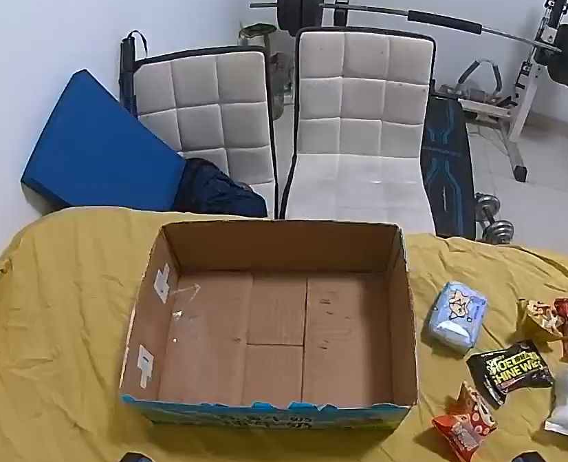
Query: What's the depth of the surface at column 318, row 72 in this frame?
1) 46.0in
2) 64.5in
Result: 1) 46.0in
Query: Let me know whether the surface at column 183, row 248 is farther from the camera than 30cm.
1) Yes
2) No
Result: 1) Yes
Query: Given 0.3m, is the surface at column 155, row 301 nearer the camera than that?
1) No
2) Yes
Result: 1) No
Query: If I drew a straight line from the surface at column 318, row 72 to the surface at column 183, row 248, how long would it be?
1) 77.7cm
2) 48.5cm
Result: 1) 77.7cm
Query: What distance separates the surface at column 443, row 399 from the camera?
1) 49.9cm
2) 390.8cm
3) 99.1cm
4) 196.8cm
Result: 1) 49.9cm
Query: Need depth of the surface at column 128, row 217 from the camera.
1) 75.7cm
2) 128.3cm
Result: 1) 75.7cm
